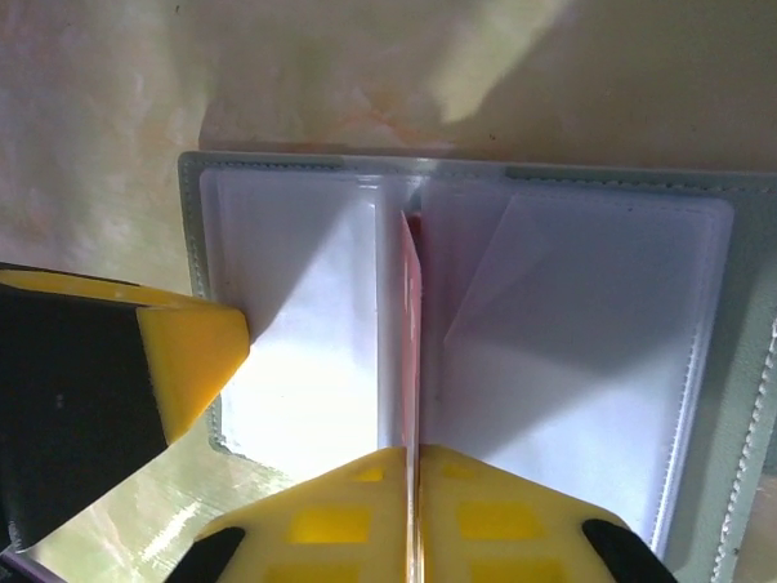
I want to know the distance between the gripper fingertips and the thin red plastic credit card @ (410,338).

3.9 centimeters

